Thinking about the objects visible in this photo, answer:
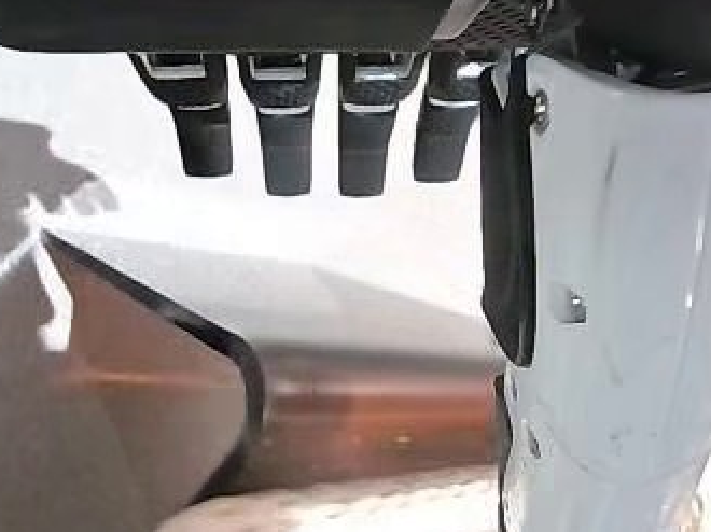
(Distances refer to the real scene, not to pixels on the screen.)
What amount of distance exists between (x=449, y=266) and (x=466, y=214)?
0.069m

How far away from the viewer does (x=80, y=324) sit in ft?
1.926

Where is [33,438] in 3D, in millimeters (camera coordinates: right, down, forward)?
(-262, 140, 564)

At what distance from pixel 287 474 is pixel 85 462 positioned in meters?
0.362

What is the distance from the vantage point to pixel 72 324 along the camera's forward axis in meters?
0.583

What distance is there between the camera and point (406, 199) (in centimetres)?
80.7

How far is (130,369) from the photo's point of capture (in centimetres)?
61.1

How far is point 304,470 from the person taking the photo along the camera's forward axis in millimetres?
300

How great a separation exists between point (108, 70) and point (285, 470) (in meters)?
0.446

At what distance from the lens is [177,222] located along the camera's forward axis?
641 millimetres

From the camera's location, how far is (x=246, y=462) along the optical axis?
281 mm

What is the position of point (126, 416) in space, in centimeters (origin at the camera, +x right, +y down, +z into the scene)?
(-20.2, 13.2, 60.9)

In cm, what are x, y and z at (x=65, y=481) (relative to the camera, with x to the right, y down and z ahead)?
(-24.0, 17.8, 57.7)

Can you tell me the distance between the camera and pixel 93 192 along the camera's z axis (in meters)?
0.596

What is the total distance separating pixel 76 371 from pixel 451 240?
454mm

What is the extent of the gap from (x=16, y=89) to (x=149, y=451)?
32.9 centimetres

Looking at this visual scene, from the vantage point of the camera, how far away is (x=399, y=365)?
1.119 ft
